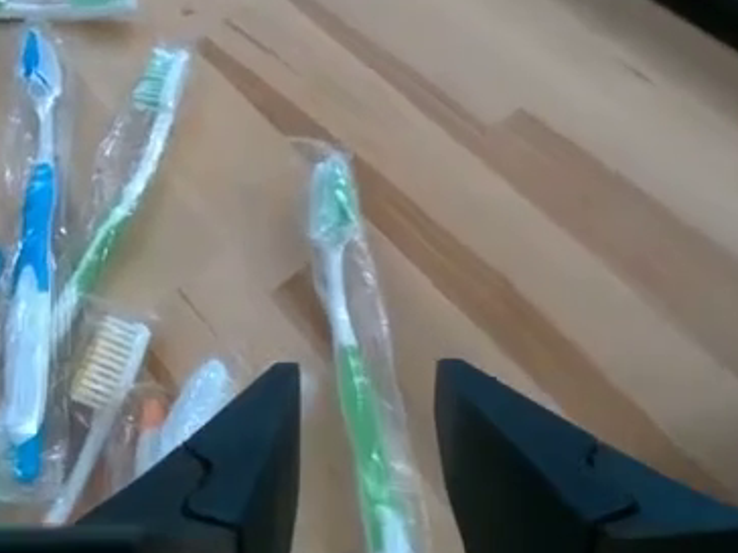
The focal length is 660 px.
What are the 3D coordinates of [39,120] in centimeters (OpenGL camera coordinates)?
(-13.3, 6.3, -25.3)

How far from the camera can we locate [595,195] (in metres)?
0.228

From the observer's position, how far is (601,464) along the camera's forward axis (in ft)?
0.233

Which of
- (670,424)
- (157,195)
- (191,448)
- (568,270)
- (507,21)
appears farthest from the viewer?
(507,21)

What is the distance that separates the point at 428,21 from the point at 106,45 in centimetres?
13.6

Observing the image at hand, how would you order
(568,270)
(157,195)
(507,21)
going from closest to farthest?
(568,270) → (157,195) → (507,21)

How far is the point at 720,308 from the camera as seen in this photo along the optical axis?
20.9cm

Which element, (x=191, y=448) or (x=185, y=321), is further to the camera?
(x=185, y=321)

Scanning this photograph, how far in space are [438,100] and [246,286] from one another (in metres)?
0.101

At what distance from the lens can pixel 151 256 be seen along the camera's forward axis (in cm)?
22.9

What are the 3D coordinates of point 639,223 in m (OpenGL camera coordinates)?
(0.088, 0.017, -0.222)

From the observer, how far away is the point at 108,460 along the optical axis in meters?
0.195

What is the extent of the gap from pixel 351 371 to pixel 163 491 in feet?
0.473

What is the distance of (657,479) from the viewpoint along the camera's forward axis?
0.069 metres

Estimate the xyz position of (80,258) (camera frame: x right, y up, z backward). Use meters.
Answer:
(-0.100, 0.006, -0.220)

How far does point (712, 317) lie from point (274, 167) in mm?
152

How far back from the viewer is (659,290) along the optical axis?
0.212 meters

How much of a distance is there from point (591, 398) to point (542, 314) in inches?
1.13

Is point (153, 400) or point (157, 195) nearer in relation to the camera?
point (153, 400)

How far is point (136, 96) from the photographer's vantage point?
252 millimetres

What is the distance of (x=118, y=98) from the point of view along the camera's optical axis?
0.259 metres

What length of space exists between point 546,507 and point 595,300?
0.155 m

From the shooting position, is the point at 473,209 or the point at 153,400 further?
the point at 473,209
